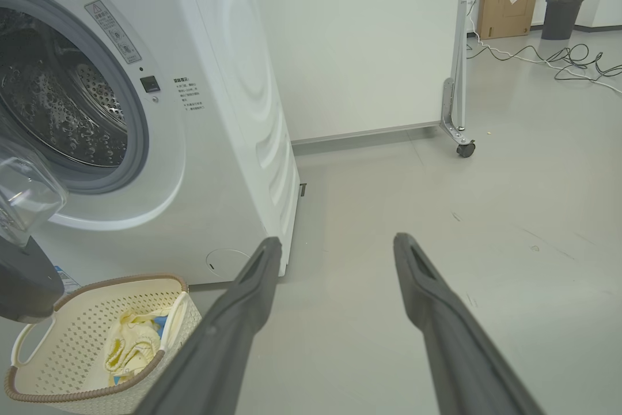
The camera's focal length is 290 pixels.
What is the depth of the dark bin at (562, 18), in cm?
220.4
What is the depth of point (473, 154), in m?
1.017
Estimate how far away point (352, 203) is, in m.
0.894
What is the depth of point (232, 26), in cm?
48.4
